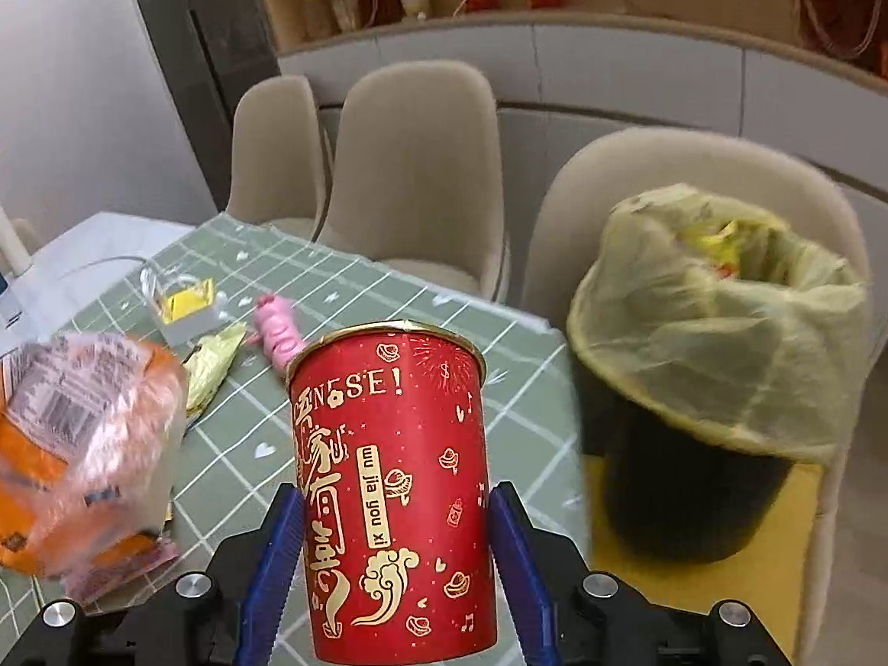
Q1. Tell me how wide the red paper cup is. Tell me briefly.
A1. Somewhere near 0.045 m.

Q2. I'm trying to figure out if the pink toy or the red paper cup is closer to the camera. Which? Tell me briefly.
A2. The red paper cup is the nearer one.

